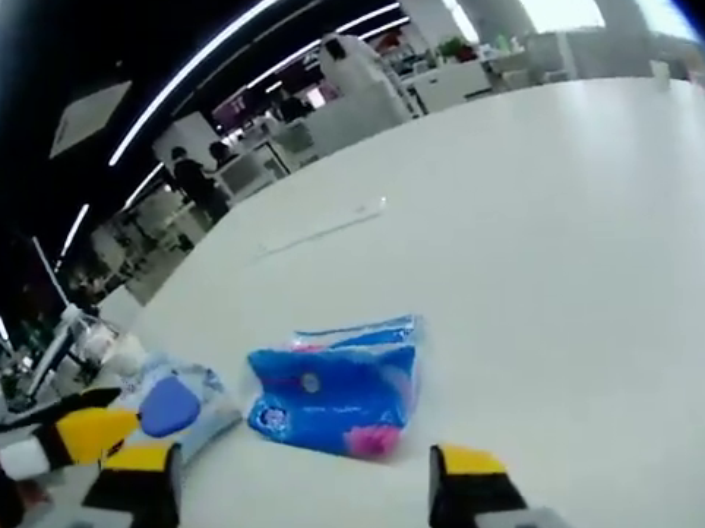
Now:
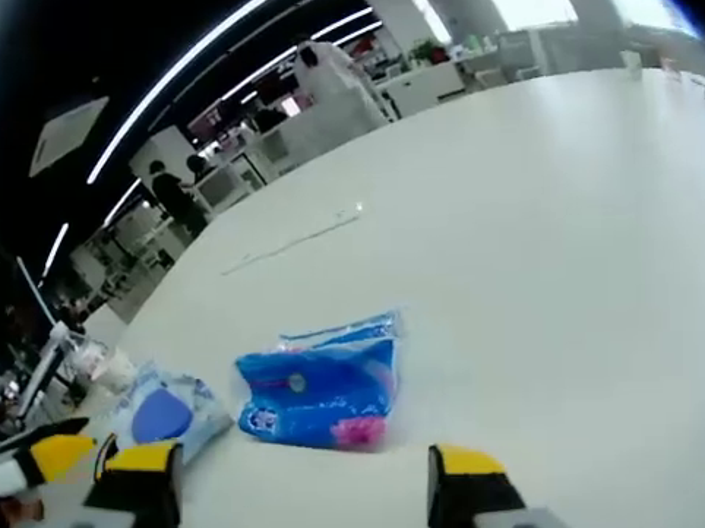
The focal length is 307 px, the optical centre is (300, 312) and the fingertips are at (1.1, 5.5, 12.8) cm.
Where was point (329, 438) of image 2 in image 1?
[342, 444]
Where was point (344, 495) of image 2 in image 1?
[352, 504]
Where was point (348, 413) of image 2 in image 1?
[363, 420]
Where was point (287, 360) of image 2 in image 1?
[301, 358]
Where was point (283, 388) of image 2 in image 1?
[295, 386]
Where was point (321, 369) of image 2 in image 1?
[336, 370]
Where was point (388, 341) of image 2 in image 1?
[409, 348]
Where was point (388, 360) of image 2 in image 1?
[408, 368]
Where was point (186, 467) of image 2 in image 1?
[187, 465]
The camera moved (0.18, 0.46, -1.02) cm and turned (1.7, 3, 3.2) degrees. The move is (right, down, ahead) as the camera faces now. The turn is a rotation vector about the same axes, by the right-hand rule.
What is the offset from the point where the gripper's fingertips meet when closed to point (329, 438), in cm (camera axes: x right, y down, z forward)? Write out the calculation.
Match in image 1: (342, 444)
Lens distortion: too large to triangulate
Depth ≈ 19.2 cm
Right of the camera ≈ 1.9 cm
Down from the camera ≈ 8.3 cm
Offset = (right, down, depth) - fingertips = (1.9, 8.3, 19.2) - (1.1, 5.5, 12.8) = (0.8, 2.8, 6.4) cm
Would the fingertips close on that exact spot? no
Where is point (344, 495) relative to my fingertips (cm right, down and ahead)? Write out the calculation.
Match in image 1: (352, 504)
Lens distortion: too large to triangulate
Depth ≈ 16.4 cm
Right of the camera ≈ 2.7 cm
Down from the camera ≈ 11.2 cm
Offset = (right, down, depth) - fingertips = (2.7, 11.2, 16.4) - (1.1, 5.5, 12.8) = (1.6, 5.7, 3.6) cm
Would the fingertips close on that exact spot? no
